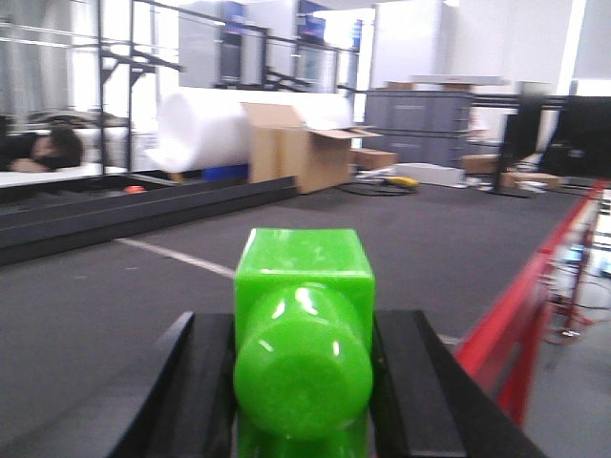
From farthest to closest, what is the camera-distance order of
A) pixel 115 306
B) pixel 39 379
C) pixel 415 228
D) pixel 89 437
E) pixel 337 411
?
pixel 415 228
pixel 115 306
pixel 39 379
pixel 337 411
pixel 89 437

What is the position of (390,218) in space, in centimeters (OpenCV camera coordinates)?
(30.6, 3.3, 149.9)

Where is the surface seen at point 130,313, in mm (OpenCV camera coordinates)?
(-280, 180, 805)

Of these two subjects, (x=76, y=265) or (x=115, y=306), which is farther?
(x=76, y=265)

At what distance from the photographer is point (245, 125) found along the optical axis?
200.1cm

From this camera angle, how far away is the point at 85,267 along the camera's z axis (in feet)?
3.349

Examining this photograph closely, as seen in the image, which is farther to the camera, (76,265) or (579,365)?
(579,365)

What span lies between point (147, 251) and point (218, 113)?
3.061 ft

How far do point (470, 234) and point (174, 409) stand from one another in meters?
1.360

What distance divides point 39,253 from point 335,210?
887 millimetres

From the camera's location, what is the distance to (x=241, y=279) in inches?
4.12

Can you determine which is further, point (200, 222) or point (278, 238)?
point (200, 222)

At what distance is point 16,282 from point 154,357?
99.3cm

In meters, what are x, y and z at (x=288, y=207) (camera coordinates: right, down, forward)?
(-0.021, -0.001, 1.623)

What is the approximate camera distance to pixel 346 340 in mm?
93

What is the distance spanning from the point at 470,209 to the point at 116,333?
1305 millimetres

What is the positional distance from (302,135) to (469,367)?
1.224 meters

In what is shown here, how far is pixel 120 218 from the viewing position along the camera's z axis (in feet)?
4.060

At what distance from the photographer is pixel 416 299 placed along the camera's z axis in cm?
89.4

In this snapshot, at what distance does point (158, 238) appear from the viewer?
4.014 feet

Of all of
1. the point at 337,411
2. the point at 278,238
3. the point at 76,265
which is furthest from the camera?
the point at 76,265

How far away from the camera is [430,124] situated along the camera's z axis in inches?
99.78

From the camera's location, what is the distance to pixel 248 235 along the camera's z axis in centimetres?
127.1
